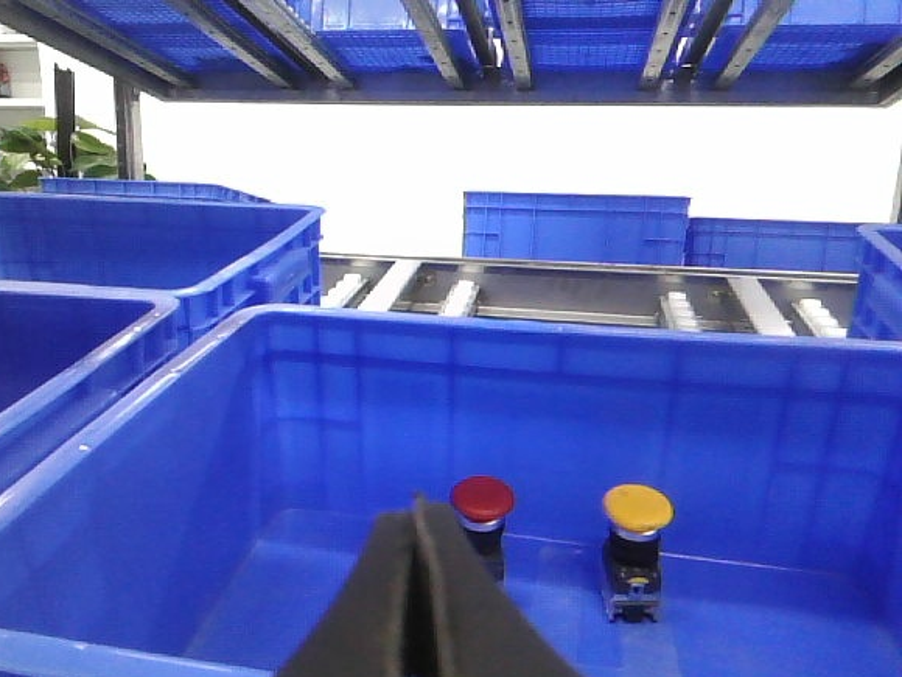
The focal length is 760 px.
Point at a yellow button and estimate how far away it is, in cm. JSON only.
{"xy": [636, 509], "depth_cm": 44.3}
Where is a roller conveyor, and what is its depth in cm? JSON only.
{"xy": [576, 296], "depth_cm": 120.2}
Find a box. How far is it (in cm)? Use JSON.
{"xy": [62, 663], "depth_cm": 22.7}
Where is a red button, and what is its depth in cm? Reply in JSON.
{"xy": [482, 500], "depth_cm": 45.5}
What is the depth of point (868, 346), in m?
0.445
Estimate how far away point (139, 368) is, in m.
0.479
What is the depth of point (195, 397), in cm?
44.0
